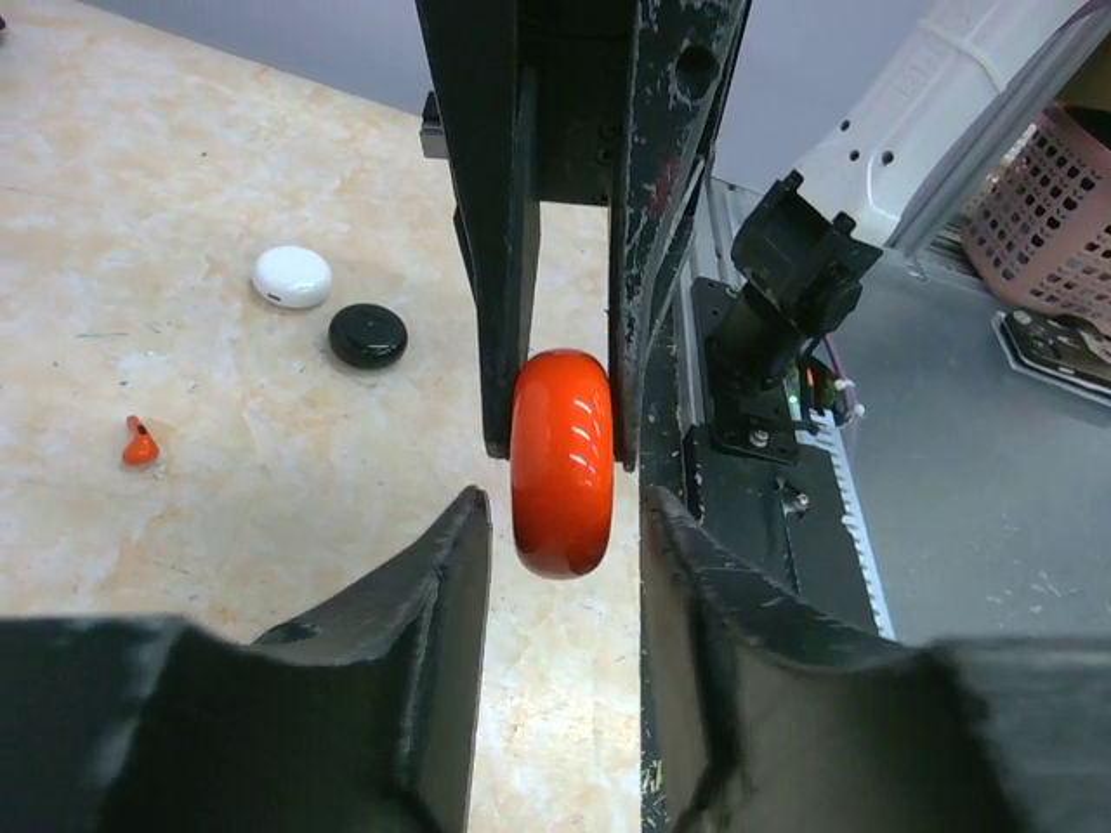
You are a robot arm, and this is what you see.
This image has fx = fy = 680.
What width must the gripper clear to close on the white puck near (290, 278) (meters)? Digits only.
0.047
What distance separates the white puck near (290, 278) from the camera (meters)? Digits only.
0.434
